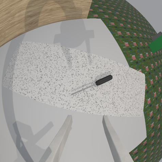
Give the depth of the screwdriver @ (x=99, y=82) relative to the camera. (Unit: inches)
~9 inches
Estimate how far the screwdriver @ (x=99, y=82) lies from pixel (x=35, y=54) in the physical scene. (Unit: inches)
~10 inches
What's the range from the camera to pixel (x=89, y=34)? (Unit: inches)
~12 inches
